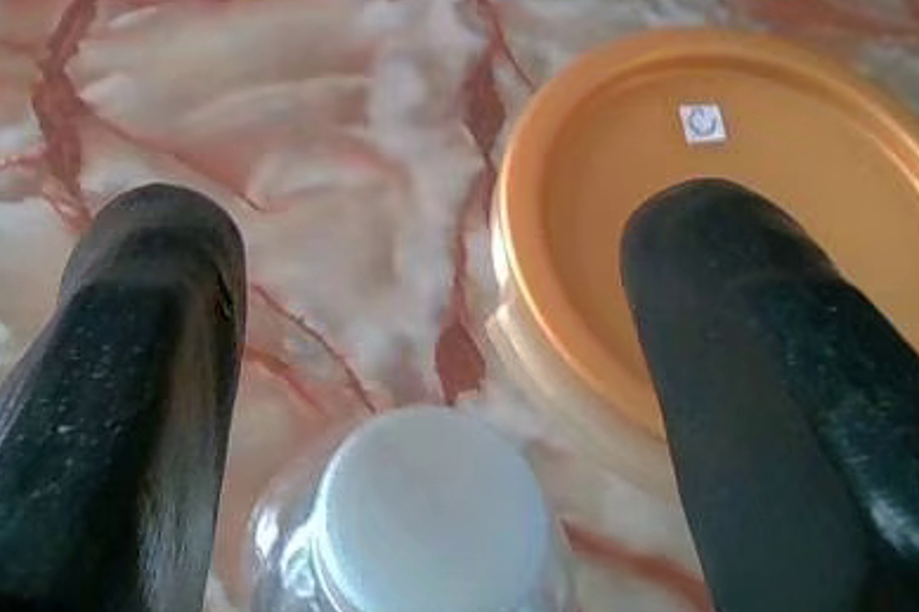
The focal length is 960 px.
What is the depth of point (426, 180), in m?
0.313
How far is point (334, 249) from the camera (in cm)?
29.7
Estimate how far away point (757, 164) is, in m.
0.263
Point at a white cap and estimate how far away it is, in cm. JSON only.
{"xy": [435, 528], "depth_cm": 11.9}
